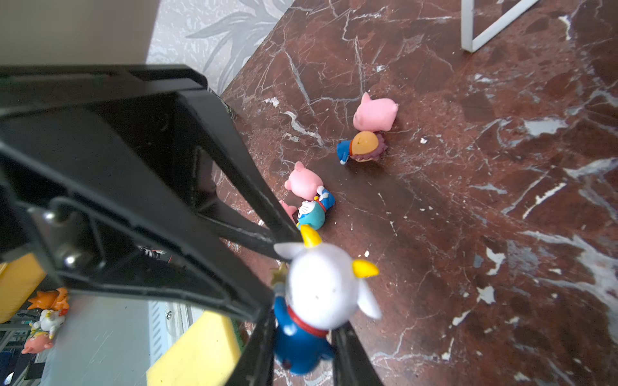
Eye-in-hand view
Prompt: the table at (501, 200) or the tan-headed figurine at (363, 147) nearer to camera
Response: The table

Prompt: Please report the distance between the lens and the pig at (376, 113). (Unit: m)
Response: 0.224 m

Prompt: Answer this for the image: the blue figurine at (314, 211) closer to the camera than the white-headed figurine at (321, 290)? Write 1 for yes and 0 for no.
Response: 0

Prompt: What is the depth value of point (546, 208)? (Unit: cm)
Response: 14.5 cm

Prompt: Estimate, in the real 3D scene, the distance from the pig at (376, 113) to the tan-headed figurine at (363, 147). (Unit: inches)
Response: 1.5 in

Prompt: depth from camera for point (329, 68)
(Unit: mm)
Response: 335 mm

